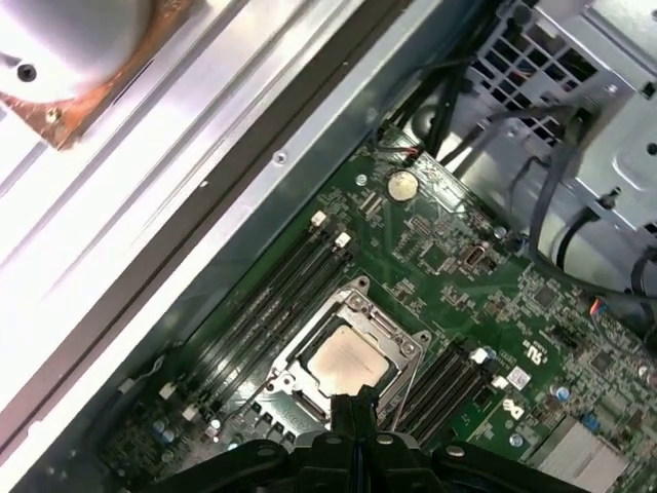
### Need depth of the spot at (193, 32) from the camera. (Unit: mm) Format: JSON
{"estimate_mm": 303}

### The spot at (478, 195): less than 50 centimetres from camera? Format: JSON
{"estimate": true}

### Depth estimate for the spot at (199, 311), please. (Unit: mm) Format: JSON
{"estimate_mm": 271}

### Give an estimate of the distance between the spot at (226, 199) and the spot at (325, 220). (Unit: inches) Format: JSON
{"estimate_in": 5.9}

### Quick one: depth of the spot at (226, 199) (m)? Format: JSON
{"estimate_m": 0.127}

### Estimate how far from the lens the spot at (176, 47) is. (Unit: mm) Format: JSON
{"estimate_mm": 304}

